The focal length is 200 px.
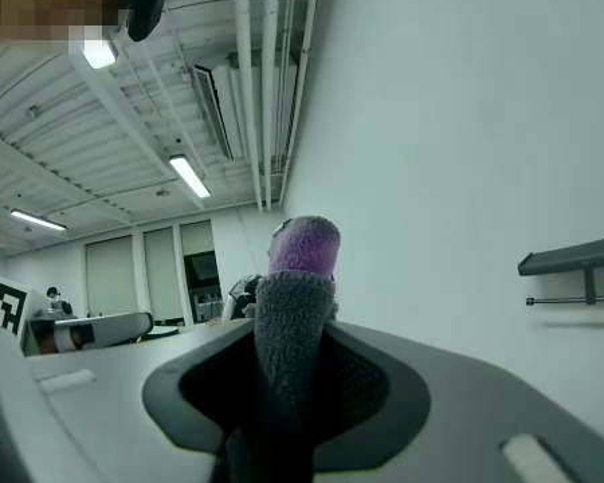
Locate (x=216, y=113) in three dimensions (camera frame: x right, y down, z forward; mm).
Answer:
(-781, -1171, 1548)

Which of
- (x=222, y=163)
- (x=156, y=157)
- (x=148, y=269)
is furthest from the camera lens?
(x=148, y=269)

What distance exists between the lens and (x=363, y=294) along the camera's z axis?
1.381 m

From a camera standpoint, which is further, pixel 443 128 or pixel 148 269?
pixel 148 269

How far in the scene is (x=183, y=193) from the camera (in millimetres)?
3102

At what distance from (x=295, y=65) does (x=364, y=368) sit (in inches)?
70.61

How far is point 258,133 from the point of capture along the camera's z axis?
1974 mm

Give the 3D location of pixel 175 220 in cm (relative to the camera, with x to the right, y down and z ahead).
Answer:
(-267.9, -40.1, 380.7)

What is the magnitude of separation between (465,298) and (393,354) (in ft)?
2.426

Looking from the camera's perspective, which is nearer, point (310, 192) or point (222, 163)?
point (310, 192)

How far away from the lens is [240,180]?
334.6 cm

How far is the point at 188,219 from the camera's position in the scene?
3900 mm

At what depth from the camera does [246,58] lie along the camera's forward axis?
990 millimetres

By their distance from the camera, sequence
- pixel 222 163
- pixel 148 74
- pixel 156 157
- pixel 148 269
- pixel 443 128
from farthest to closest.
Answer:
pixel 148 269
pixel 222 163
pixel 156 157
pixel 148 74
pixel 443 128

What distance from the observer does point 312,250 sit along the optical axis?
0.102 meters

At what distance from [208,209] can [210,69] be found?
324.8cm

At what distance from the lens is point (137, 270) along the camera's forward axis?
338.6 centimetres

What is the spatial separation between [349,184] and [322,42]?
997mm

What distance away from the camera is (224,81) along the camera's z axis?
121.4 centimetres

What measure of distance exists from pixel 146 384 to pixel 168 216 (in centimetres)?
462.2

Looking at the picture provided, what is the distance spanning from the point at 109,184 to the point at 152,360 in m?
3.651

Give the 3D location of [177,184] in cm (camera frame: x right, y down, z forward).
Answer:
(-189.2, -84.4, 268.3)
